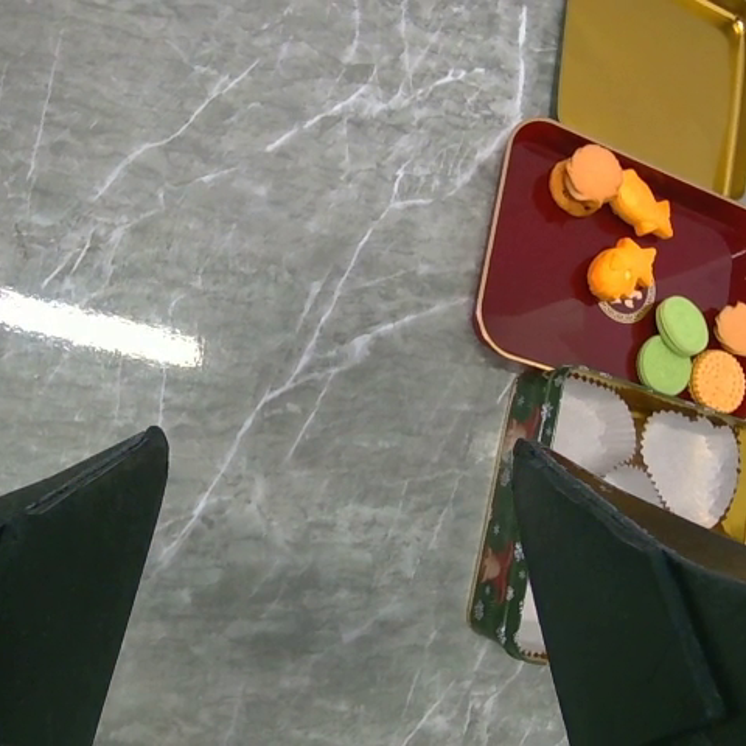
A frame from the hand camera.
Which way is the orange fish-shaped cookie at pixel x=634, y=202 from the gripper, left or right?
[A] left
[B] right
B

Which way is the orange sandwich cookie at pixel x=717, y=384 from the gripper, left or right?
[A] right
[B] left
A

Which way is the green round at pixel x=665, y=372 from the gripper, left or right?
[A] right
[B] left
A

The orange fish-shaped cookie at pixel x=634, y=202: still ahead of the fingertips after they advance 580 millimetres in the direction they face?
[A] No
[B] Yes
A

how far ahead along the gripper direction is the green round at pixel x=665, y=372
[A] 196 millimetres
[B] 292 millimetres
[C] 436 millimetres
A

